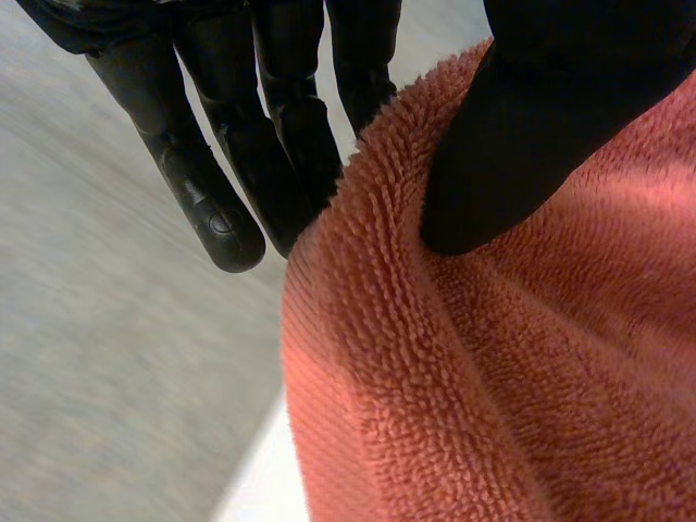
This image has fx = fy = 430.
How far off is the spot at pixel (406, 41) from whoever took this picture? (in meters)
It's roughly 0.820 m from the lens.
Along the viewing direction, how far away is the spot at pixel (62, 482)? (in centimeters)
It's about 51.0 cm away.
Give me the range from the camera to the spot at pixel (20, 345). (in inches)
I'd say 19.8 in.
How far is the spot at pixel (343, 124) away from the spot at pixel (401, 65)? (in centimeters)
Close to 19.1 cm.
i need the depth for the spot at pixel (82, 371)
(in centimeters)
About 52.9 cm from the camera.
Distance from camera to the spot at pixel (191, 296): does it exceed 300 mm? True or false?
true
